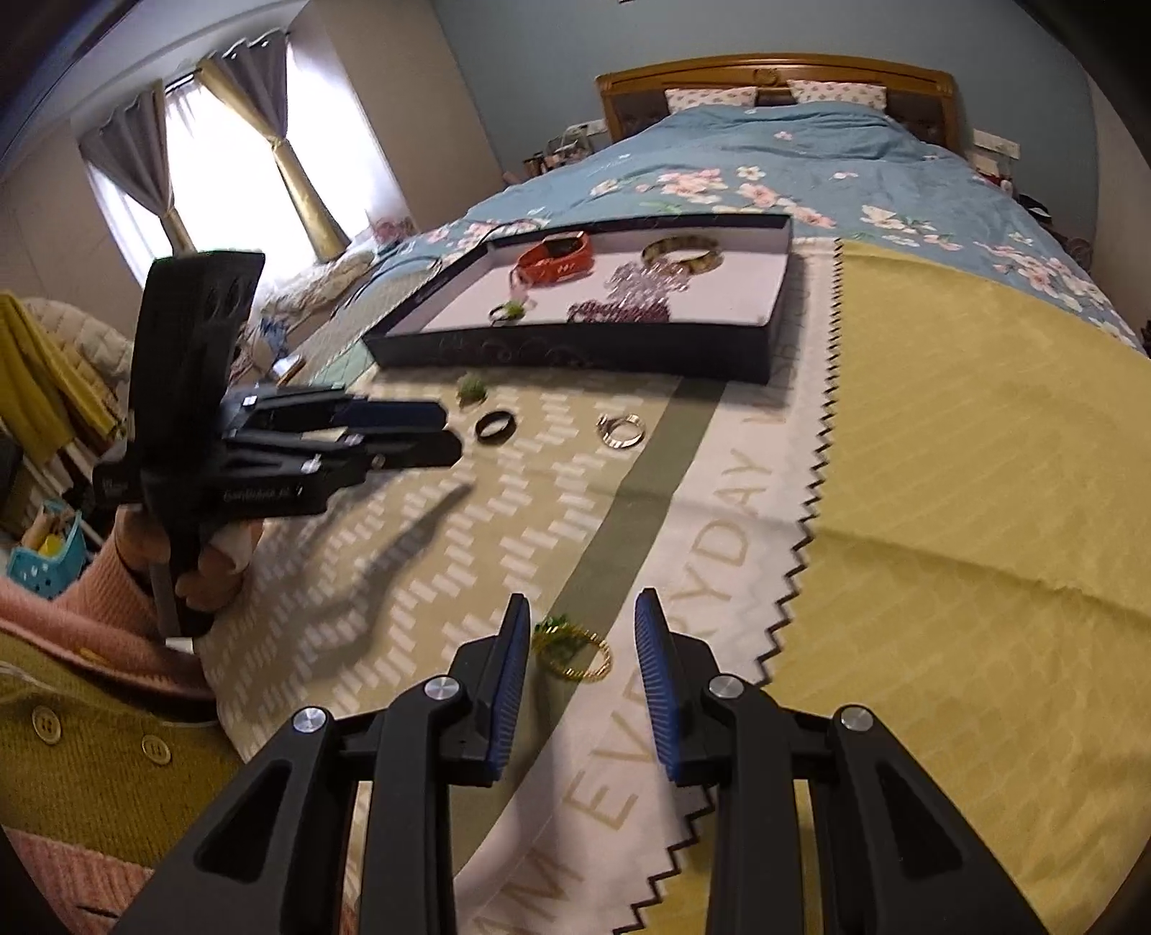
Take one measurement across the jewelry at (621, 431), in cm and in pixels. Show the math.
Physical span ≈ 2.1 cm
Endpoints: (599, 432), (645, 430)
Span in pixels = sqrt((645 - 599)^2 + (432 - 430)^2) = 46 px
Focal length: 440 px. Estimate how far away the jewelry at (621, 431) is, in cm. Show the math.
Depth = focal length * physical span / span in pixels = 440 * 2.1 / 46 = 20.1 cm
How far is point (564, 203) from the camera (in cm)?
93.0
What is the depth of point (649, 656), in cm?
10.0
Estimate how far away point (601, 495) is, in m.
0.17
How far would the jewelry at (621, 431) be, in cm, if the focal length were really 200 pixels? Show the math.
Depth = focal length * physical span / span in pixels = 200 * 2.1 / 46 = 9.1 cm
